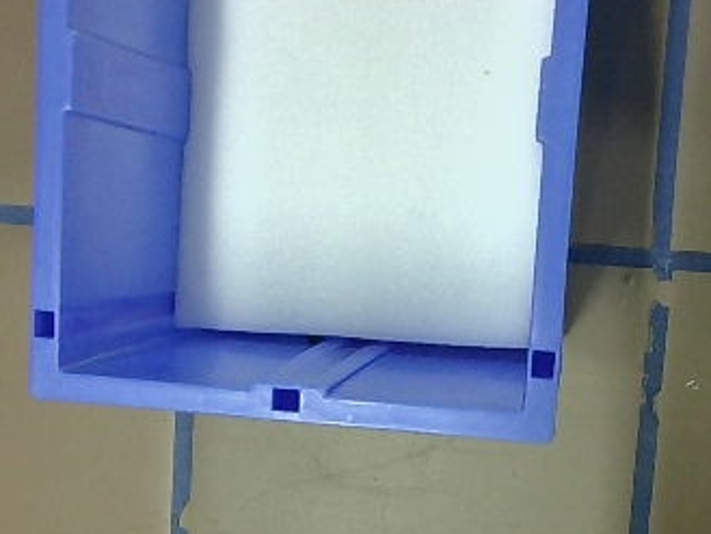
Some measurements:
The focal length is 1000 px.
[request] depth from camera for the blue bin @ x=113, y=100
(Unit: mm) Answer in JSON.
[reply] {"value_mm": 429}
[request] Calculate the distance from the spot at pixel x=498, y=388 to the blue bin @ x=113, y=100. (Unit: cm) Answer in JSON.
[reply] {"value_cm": 19.6}
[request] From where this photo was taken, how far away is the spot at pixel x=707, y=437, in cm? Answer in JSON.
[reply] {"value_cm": 47.9}
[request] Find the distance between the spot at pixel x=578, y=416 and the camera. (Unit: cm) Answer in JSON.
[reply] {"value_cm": 49.3}
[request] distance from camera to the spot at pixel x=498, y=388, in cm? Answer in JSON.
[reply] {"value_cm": 41.1}
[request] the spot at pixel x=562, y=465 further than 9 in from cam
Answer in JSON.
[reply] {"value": true}
